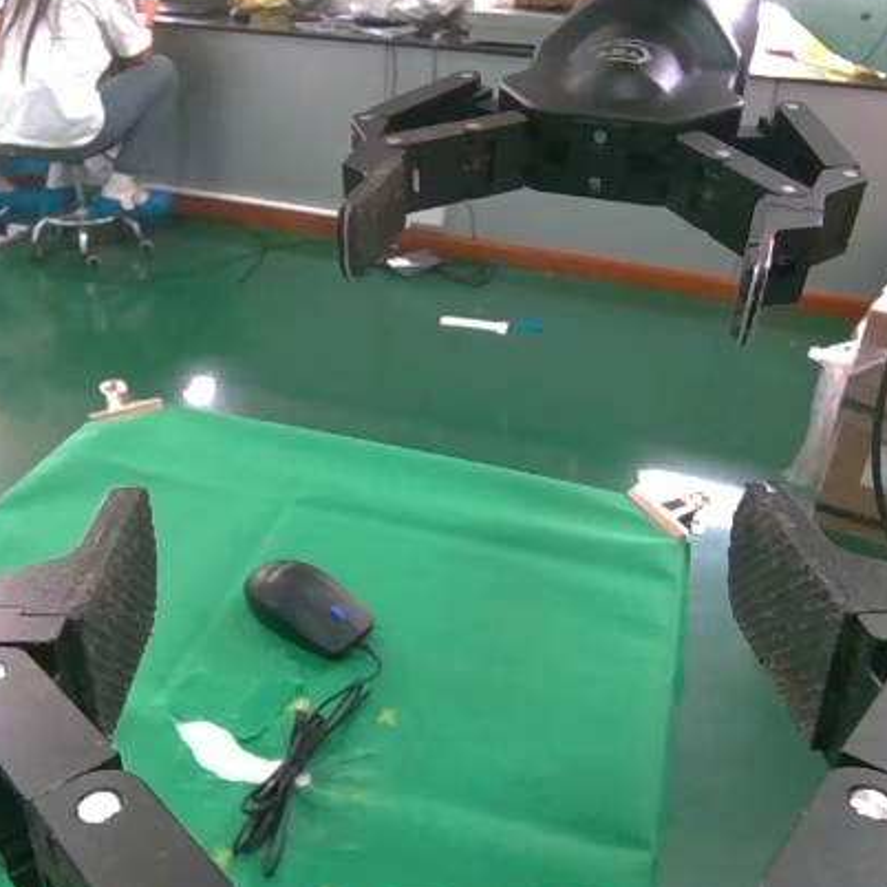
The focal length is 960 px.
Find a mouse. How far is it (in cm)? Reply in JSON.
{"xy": [316, 614], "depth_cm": 69.8}
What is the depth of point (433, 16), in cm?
256.1
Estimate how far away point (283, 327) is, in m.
2.687
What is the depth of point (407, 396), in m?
2.394
